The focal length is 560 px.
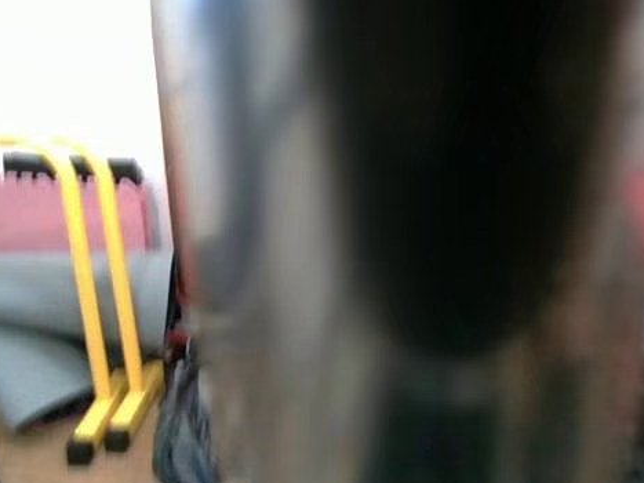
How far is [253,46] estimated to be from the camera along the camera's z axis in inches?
6.22

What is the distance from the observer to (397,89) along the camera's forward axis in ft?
0.510

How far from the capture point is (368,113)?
158mm

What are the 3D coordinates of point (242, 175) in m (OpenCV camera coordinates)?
(-0.025, -0.020, 0.171)

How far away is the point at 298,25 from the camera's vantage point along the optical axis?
0.154 meters

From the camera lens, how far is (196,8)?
16.0cm

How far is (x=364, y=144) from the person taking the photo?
16.1 cm

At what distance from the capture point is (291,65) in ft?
0.515

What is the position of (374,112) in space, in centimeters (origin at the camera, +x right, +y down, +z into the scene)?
(1.5, -3.6, 15.8)

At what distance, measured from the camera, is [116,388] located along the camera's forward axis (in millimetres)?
1385

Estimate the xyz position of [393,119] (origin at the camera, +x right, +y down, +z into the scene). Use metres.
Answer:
(0.020, -0.034, 0.158)

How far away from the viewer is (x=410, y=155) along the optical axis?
16.0 centimetres
